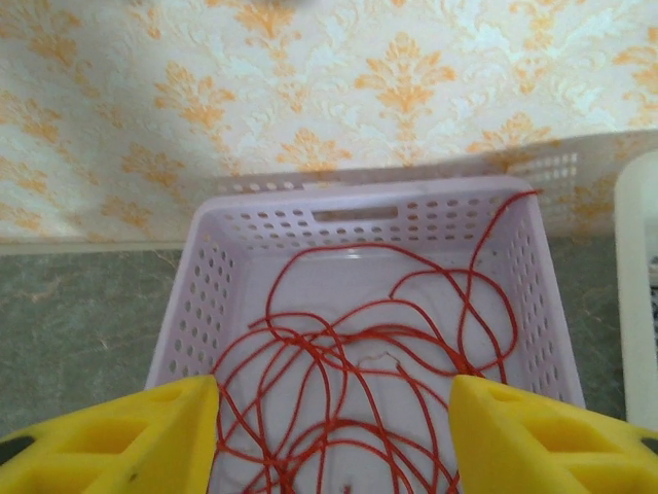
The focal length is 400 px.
Which way across the photo must the white basket near (635, 190) be dragged so that it reaches the lilac perforated plastic basket near (243, 237)? Select right or left.
[1] right
[2] left
=> 2
To be at the lilac perforated plastic basket near (243, 237), must the white basket near (635, 190) go farther from the camera or closer to it?
[1] closer
[2] farther
=> 2
